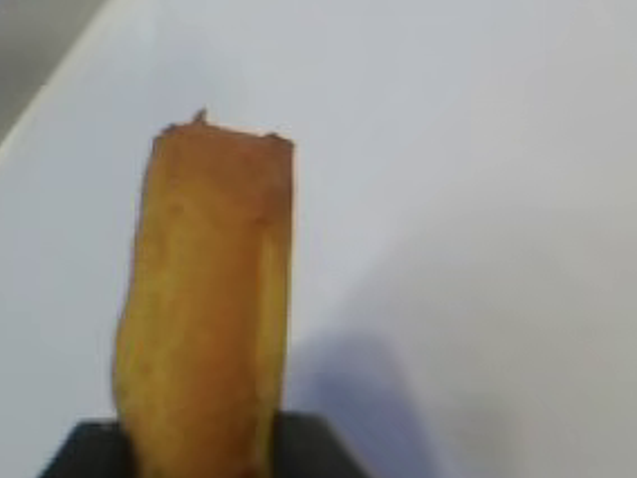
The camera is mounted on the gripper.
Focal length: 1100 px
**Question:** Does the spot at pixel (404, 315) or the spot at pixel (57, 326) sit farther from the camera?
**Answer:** the spot at pixel (57, 326)

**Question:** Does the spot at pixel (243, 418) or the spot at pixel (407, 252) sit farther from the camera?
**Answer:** the spot at pixel (407, 252)

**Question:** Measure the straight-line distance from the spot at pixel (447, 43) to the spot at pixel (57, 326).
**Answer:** 11.3cm

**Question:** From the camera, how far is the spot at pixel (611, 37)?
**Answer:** 21.1cm

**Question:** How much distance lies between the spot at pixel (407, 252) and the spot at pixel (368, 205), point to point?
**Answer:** 1.3cm

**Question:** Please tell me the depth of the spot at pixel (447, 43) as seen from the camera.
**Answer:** 22.4cm

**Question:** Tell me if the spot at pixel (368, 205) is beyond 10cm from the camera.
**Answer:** yes

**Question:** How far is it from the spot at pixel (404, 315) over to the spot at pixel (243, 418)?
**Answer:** 11.2cm

